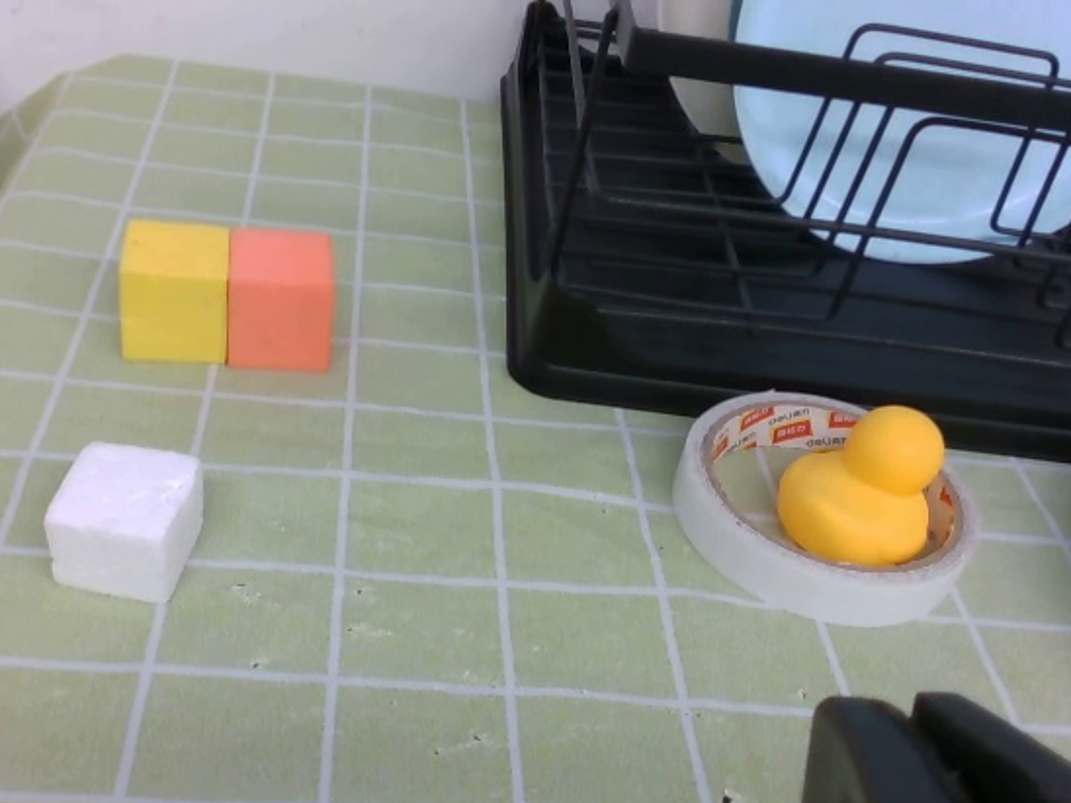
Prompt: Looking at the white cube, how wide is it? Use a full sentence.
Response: The estimated width of the white cube is 45mm.

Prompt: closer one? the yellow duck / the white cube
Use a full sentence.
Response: Looking at the yellow duck and the white cube, what sits nearer the lens is the white cube.

